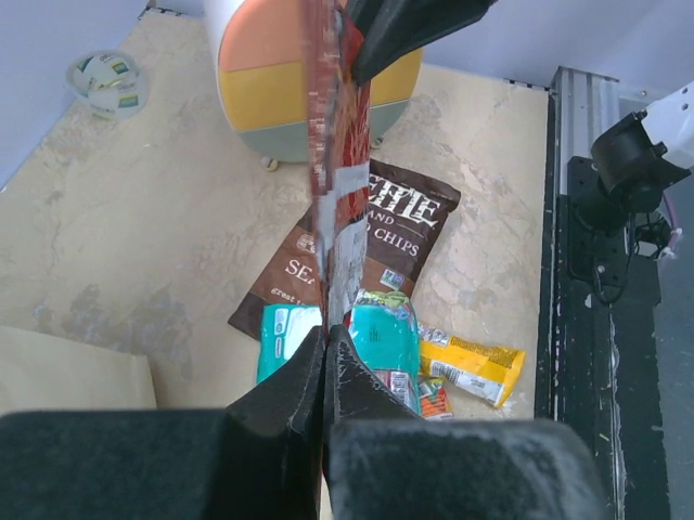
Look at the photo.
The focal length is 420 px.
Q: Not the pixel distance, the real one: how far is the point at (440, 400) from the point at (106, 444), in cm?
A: approximately 42.5cm
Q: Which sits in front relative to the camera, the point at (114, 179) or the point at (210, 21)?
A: the point at (210, 21)
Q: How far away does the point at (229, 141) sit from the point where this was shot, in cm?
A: approximately 60.5cm
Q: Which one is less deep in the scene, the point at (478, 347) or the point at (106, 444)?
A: the point at (106, 444)
